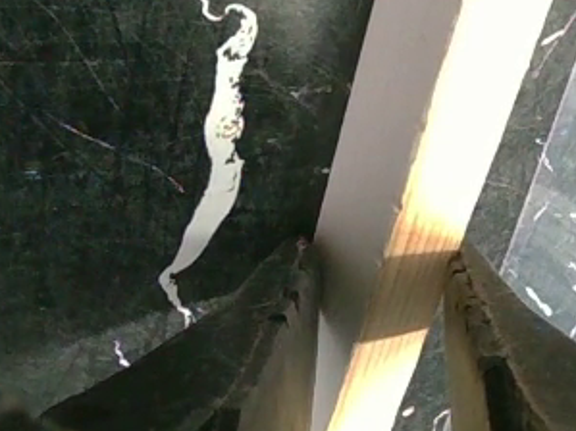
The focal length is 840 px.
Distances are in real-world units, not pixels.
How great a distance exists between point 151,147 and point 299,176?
0.088ft

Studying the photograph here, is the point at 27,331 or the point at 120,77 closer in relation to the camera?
the point at 120,77

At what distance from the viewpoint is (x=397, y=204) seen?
129mm

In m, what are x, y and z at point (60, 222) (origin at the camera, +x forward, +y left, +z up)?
(0.126, 0.032, -0.001)

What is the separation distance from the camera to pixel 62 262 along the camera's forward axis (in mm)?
132

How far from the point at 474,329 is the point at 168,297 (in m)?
0.063

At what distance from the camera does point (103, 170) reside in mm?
123

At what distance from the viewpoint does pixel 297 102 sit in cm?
12.9

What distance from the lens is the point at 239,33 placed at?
11.7cm

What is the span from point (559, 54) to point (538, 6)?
0.030 meters

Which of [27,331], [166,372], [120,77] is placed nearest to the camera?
[166,372]

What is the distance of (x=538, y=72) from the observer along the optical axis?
14.5cm

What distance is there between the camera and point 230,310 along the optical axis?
0.107m

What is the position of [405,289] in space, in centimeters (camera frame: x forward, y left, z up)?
(14.1, -2.0, -1.2)

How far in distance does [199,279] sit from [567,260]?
0.299 feet

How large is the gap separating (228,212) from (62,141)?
0.101 feet

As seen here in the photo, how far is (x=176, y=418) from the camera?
2.83 inches

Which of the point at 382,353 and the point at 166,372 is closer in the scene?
the point at 166,372

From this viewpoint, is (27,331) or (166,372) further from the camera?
(27,331)

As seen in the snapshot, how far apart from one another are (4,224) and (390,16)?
62 mm

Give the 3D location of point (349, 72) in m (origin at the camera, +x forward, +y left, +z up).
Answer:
(0.129, -0.010, 0.023)

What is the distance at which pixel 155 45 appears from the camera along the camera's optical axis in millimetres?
114

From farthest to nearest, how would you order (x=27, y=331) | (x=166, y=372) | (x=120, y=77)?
(x=27, y=331) → (x=120, y=77) → (x=166, y=372)
